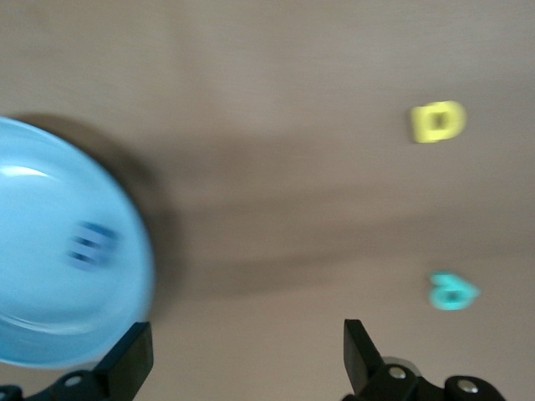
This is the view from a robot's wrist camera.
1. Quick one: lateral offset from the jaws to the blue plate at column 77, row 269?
142 millimetres left
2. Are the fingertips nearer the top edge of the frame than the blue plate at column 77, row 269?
no
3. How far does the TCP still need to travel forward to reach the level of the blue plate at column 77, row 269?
90 millimetres
